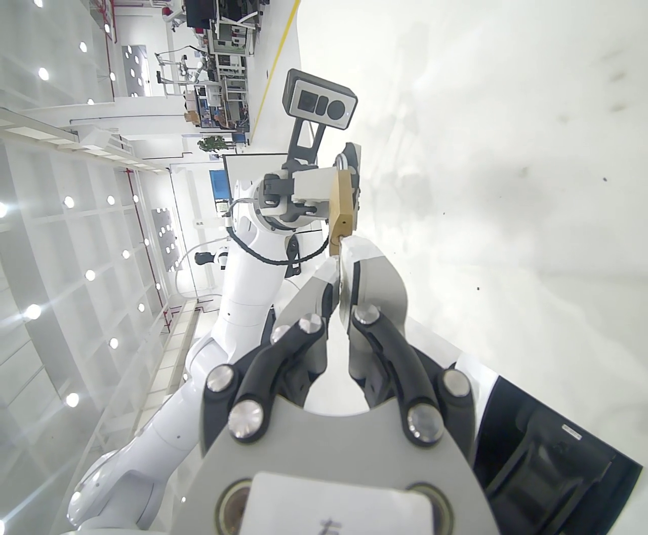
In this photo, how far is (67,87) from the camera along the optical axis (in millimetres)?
3956

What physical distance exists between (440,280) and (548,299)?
11.3cm

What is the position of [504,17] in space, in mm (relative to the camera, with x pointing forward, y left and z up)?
(160, -137, 180)

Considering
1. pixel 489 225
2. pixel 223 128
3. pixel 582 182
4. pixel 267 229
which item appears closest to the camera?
pixel 582 182

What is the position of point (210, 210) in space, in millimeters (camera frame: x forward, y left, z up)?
(6165, 2830, 1229)

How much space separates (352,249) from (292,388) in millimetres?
66

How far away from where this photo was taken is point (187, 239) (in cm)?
623.0

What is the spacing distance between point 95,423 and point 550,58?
6.746 metres

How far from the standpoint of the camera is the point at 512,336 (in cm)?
21.7

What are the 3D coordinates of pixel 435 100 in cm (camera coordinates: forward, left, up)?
(24.1, -11.8, 16.3)

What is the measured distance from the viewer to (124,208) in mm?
5594

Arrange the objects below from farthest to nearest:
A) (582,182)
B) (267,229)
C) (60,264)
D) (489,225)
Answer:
1. (60,264)
2. (267,229)
3. (489,225)
4. (582,182)

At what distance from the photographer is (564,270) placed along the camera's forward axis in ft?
0.550

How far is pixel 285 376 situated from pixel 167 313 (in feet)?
25.717

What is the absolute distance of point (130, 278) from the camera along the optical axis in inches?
220.86

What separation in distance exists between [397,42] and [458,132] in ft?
0.485

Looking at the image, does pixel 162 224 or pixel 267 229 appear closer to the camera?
pixel 267 229

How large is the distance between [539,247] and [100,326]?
6.605 metres

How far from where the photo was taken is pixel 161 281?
21.039ft

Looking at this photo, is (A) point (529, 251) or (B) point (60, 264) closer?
(A) point (529, 251)

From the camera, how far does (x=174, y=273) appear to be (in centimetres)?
649.5

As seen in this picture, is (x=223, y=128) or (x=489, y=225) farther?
(x=223, y=128)

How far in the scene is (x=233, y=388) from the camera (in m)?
0.079
